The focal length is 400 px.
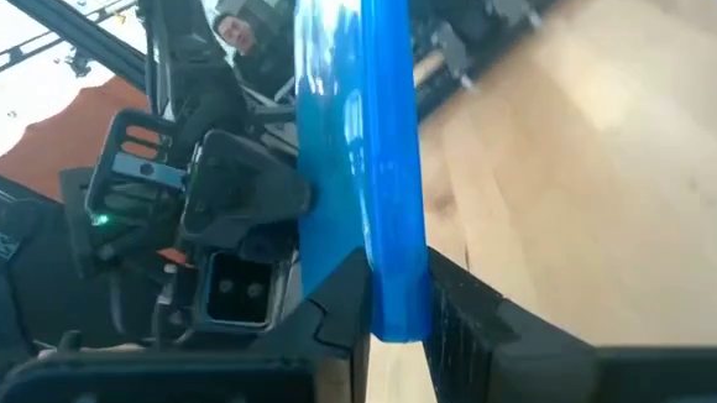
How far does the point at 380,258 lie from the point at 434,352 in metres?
0.026

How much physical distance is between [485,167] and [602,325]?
205 millimetres

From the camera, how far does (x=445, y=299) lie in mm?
79

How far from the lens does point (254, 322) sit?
0.202 m

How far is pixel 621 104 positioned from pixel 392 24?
296mm

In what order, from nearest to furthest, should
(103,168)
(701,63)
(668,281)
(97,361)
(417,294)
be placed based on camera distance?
(97,361) → (417,294) → (103,168) → (668,281) → (701,63)

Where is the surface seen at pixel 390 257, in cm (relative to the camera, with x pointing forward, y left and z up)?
(9.0, -0.7, -1.3)

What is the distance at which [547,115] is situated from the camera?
37.6cm

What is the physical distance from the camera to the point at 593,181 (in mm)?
293

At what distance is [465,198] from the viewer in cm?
40.4

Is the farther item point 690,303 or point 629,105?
point 629,105

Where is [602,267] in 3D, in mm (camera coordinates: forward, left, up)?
(253, -156, -42)

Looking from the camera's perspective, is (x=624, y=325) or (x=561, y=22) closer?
(x=624, y=325)

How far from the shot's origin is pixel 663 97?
0.285m

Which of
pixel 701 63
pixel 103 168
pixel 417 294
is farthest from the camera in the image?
pixel 701 63

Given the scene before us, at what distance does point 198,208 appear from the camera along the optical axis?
0.182 m

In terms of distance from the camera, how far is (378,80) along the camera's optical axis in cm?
9.6

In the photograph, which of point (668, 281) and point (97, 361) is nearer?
point (97, 361)

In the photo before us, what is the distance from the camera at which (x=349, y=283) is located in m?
0.080

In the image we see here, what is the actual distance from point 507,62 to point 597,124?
197 millimetres

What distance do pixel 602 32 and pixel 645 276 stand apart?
262mm

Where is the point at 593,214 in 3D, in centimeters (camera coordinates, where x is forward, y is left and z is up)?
(27.8, -16.6, -0.9)

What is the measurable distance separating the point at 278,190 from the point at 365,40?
0.287 feet
